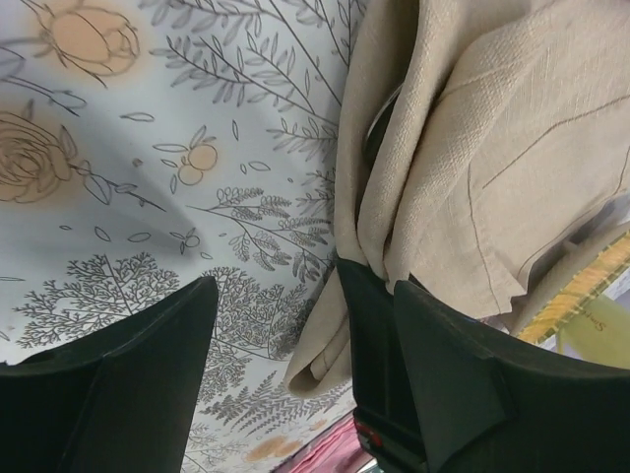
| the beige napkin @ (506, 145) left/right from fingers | 4 inches right |
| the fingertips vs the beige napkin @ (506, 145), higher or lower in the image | lower |
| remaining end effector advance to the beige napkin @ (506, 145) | 4 inches |
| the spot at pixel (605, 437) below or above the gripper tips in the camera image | below |
